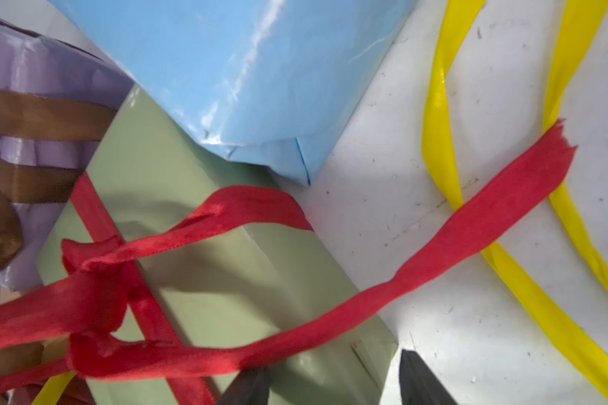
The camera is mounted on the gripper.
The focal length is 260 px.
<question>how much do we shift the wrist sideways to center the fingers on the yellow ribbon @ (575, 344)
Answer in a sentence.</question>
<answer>The side offset from the fingertips to the yellow ribbon @ (575, 344) works out to 10.4cm to the right.</answer>
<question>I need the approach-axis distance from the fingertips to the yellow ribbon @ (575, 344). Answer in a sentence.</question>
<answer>The yellow ribbon @ (575, 344) lies ahead of the gripper tips, along the gripper axis, by 1.5cm.</answer>
